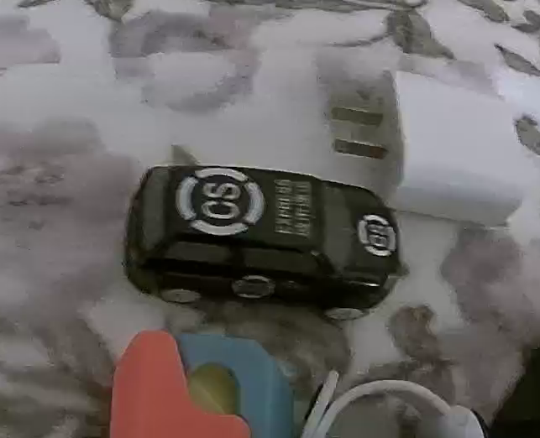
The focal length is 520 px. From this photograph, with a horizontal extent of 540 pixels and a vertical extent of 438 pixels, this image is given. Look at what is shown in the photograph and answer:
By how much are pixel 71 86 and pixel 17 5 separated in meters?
0.056

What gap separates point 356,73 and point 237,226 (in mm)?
87

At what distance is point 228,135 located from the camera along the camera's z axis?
0.508 feet

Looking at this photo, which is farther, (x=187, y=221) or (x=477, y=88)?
(x=477, y=88)

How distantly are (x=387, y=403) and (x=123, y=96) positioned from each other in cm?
12.0

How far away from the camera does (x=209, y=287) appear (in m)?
0.126

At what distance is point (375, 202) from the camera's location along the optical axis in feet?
0.458

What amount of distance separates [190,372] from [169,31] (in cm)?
12.3

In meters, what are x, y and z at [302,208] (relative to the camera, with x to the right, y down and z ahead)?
(0.008, -0.003, 0.121)

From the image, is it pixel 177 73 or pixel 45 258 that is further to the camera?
pixel 177 73

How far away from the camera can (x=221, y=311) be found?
0.436ft

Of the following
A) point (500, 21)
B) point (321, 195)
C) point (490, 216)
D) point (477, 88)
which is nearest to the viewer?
point (321, 195)

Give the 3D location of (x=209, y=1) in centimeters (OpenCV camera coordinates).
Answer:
(-2.1, -8.5, 18.6)

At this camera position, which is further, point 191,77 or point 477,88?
point 477,88

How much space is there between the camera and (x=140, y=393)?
0.102 metres

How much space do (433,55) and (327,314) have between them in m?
0.119

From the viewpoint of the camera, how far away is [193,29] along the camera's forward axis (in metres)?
0.177

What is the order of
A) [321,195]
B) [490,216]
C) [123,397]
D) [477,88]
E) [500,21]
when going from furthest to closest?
1. [500,21]
2. [477,88]
3. [490,216]
4. [321,195]
5. [123,397]

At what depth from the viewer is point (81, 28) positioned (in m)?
0.170

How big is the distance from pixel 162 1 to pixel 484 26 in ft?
0.459

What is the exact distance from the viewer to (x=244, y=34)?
0.586 ft

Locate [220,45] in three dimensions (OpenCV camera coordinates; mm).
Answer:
(-16, -61, 174)

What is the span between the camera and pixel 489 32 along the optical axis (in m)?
0.210
